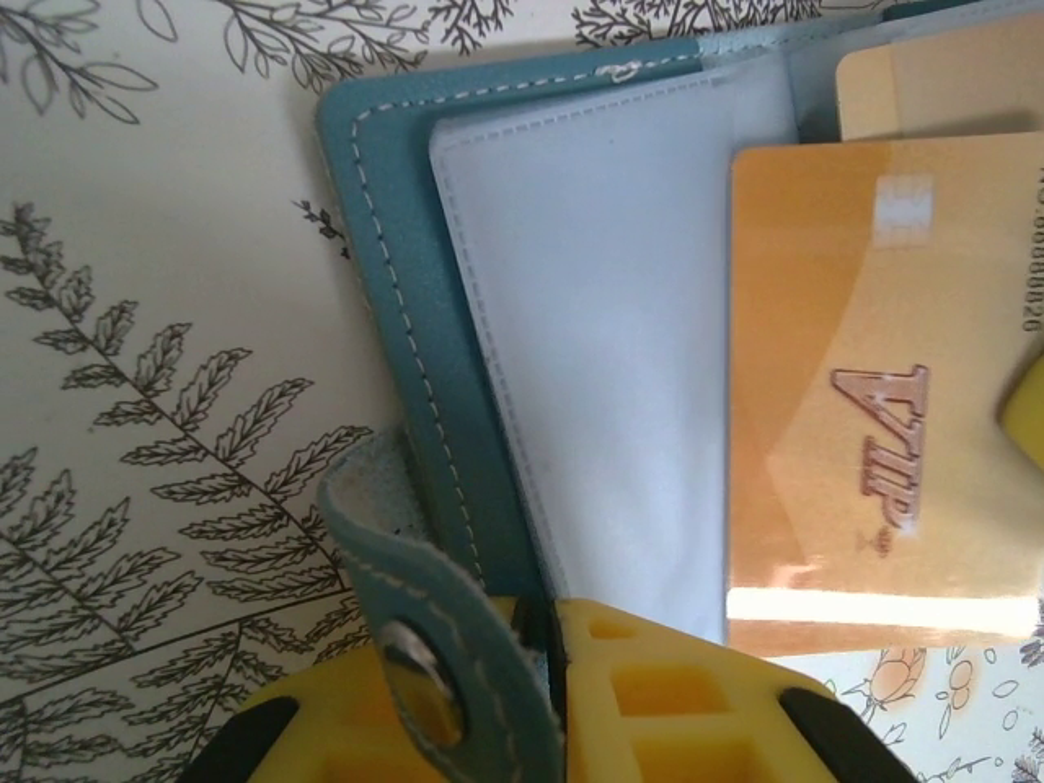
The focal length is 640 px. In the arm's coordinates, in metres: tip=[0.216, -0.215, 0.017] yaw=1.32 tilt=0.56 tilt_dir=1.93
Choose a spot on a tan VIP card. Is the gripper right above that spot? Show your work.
Tan VIP card: at (958, 82)
Spot straight below the gripper: (524, 610)
Error right in the picture ~ 0.063 m
Error up in the picture ~ 0.079 m
Picture right, in the arm's axes = (cos(yaw), sin(yaw)) = (cos(1.32), sin(1.32)) = (0.248, 0.969)
Picture up, in the arm's axes = (-sin(yaw), cos(yaw)) = (-0.969, 0.248)
Move = error right * picture right + error up * picture up = 0.063 * (0.248, 0.969) + 0.079 * (-0.969, 0.248) = (-0.061, 0.081) m
Goal = tip + move = (0.216, -0.215) + (-0.061, 0.081) = (0.155, -0.134) m
Length of the move = sqrt((-0.061)**2 + 0.081**2) = 0.101 m
Lined up (within 0.02 m)? 0.101 >= 0.02, so no
